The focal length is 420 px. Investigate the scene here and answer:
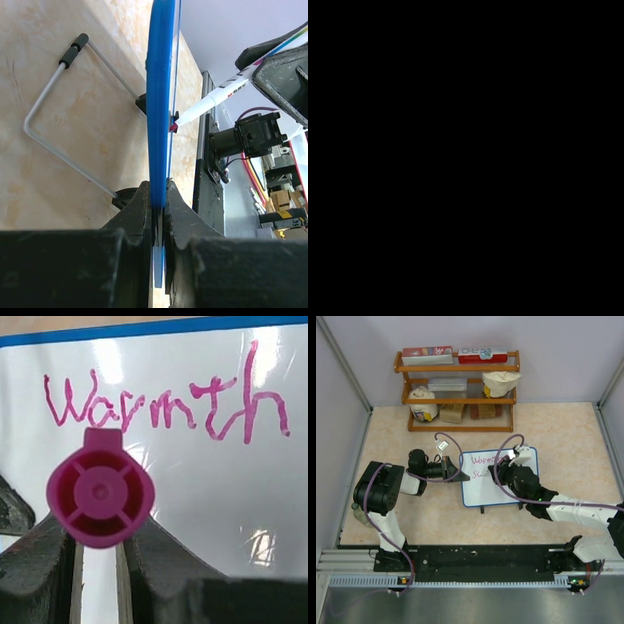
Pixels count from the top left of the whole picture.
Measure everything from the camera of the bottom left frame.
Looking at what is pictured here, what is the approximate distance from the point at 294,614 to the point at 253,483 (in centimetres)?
14.1

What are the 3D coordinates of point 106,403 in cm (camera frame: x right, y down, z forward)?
(-2.3, -3.1, 19.6)

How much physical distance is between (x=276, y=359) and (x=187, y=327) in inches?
1.51

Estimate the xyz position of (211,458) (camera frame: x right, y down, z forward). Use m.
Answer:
(0.024, -0.005, 0.179)

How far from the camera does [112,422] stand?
197mm

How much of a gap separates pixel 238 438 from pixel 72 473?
0.111 meters

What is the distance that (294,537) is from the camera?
0.172 m

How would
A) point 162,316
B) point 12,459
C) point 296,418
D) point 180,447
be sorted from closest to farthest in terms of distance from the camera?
point 296,418
point 180,447
point 12,459
point 162,316

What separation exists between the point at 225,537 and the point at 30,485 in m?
0.108

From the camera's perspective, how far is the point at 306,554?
0.172 meters

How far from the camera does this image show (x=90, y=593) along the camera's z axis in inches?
9.24

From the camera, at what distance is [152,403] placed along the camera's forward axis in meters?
0.186

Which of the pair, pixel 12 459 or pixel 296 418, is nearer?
pixel 296 418

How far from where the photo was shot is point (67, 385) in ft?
0.667

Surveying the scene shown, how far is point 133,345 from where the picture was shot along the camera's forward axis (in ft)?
0.605

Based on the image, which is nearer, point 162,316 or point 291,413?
point 291,413

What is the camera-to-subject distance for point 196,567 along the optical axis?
83mm
